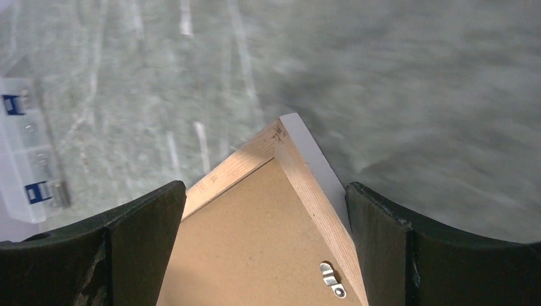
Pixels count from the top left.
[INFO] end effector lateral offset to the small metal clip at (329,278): 1.5 in to the right
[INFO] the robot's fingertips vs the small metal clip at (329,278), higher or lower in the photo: higher
